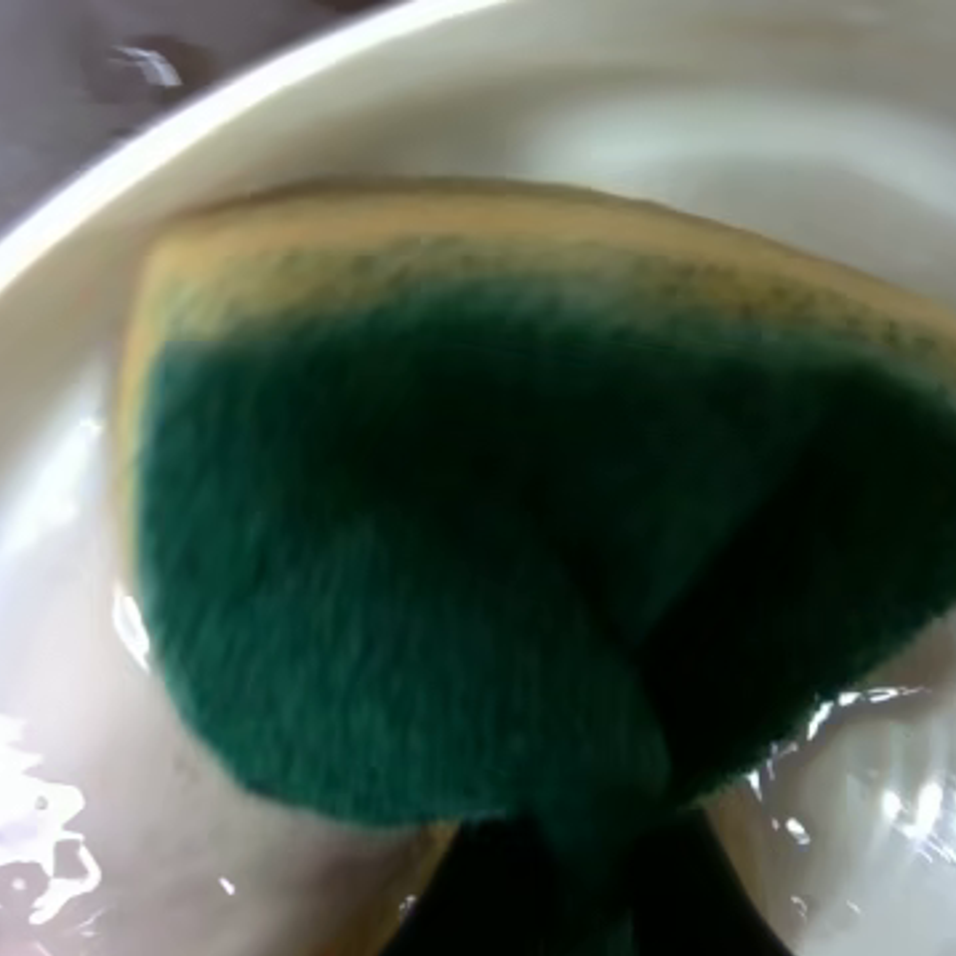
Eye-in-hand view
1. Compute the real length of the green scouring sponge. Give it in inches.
4
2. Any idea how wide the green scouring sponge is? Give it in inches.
2
